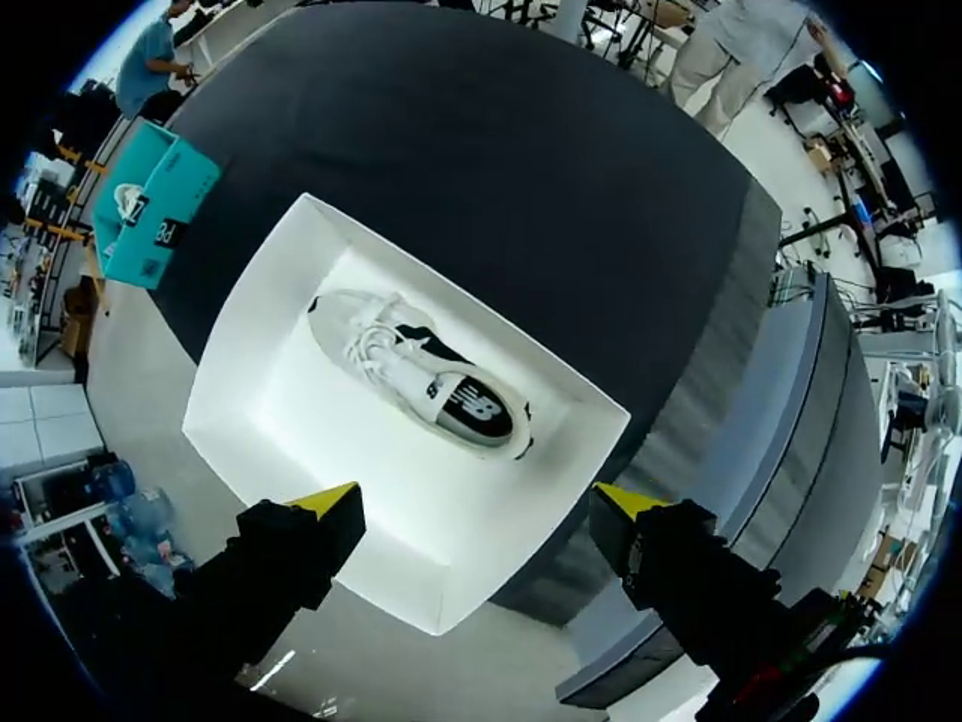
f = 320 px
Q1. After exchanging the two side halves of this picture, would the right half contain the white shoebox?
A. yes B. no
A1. A

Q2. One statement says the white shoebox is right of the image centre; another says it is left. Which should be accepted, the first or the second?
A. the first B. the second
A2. B

